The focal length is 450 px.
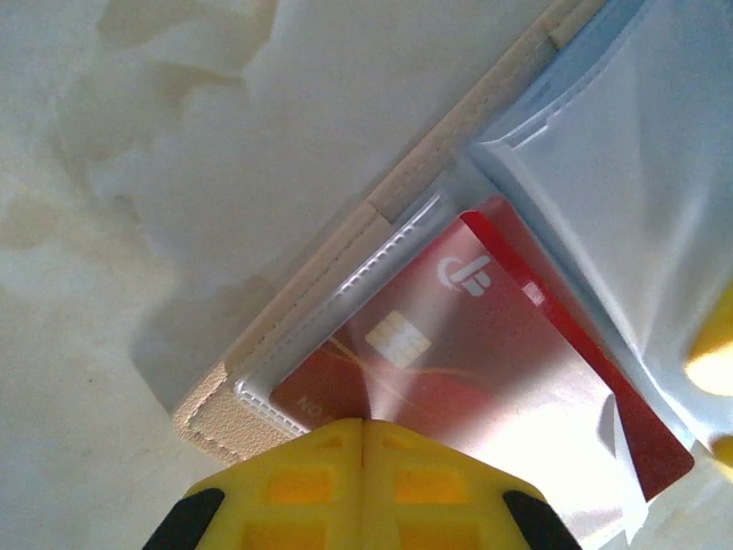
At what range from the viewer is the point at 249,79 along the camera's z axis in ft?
0.239

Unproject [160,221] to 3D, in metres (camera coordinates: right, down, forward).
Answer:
(-0.034, -0.010, 0.077)

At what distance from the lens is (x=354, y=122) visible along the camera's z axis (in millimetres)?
79

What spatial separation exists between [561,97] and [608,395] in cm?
6.2

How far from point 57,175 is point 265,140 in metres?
0.033

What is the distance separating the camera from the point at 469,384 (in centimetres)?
9.1

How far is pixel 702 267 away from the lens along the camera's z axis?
9.6cm

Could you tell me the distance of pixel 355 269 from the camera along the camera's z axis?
0.280 ft

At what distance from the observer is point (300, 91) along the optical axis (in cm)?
7.5

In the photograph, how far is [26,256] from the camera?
2.88 inches

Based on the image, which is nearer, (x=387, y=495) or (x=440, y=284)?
(x=387, y=495)

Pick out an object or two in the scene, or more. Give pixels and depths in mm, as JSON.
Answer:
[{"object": "card holder", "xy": [345, 245], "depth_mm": 86}]

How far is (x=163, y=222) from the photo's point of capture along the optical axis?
3.02 inches

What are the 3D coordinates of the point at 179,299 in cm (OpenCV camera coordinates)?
(-3.3, 0.4, 8.2)

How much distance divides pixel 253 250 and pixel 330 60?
0.035 m

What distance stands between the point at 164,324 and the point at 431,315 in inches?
1.95

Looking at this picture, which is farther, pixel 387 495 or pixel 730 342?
pixel 730 342
